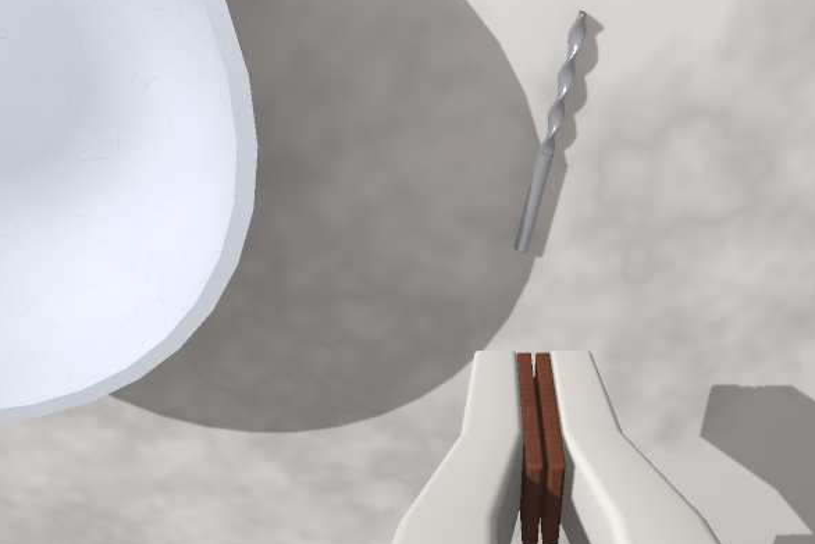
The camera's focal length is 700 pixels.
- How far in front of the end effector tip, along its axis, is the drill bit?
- I'd say 39 mm.
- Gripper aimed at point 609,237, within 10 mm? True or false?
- false
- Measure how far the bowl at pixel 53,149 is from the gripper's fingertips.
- Something like 101 mm.
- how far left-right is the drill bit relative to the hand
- 5 mm right or so.
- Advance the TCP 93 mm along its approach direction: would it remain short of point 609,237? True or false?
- false
